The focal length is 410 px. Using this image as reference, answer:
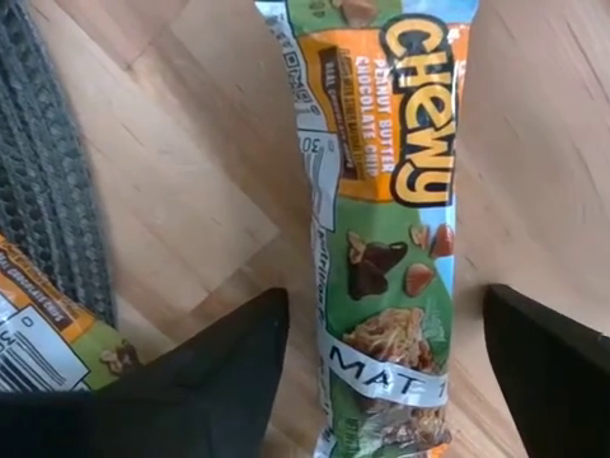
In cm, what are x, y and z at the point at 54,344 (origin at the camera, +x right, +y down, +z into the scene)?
(-5.7, 2.6, 9.8)

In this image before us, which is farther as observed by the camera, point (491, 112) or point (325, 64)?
point (491, 112)

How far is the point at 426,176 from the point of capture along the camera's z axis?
66 millimetres

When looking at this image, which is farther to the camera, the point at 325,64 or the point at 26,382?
the point at 26,382

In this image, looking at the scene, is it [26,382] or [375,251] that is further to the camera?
[26,382]

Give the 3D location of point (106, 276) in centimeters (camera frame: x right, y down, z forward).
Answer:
(-4.5, 1.1, 9.9)

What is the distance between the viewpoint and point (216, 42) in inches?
3.29

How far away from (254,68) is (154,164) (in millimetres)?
30

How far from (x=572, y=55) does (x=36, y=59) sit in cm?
10.7

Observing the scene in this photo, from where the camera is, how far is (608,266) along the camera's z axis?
9.2cm

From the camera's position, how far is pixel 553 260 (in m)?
0.09

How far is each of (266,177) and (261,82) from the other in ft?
0.07

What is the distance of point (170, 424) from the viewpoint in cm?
5.0

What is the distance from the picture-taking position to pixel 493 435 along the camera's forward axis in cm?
10.9

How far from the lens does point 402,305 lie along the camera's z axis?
7.4 cm

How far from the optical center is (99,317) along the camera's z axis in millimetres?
102

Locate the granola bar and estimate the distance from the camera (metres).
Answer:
(384, 229), 0.069 metres
